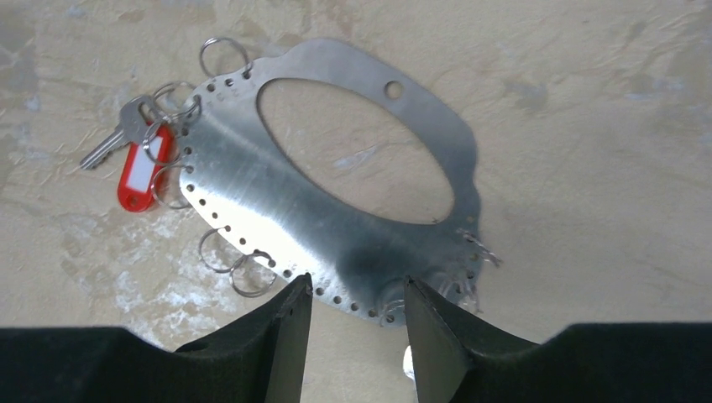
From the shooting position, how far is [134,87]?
0.189 metres

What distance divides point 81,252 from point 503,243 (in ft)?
0.731

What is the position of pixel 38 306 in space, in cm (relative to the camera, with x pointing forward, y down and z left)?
(19.7, 5.5, 17.8)

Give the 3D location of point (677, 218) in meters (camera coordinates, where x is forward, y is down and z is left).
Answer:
(0.179, 0.006, -0.156)

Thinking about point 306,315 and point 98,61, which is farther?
point 98,61

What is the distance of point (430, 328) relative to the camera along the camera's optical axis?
0.091 metres

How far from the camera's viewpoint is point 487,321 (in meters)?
0.186

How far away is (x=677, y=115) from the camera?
0.578 feet

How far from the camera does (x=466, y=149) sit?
0.181 m

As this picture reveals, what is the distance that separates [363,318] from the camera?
0.616 feet

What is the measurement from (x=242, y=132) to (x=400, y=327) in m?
0.129

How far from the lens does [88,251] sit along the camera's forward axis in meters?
0.194

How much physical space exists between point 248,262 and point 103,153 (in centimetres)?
9.5

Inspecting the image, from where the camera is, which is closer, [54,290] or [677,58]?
[677,58]

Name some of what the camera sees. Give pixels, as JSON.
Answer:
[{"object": "keyring", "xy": [156, 144]}]

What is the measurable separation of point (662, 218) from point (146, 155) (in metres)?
0.262

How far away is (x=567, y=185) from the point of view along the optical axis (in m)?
0.180
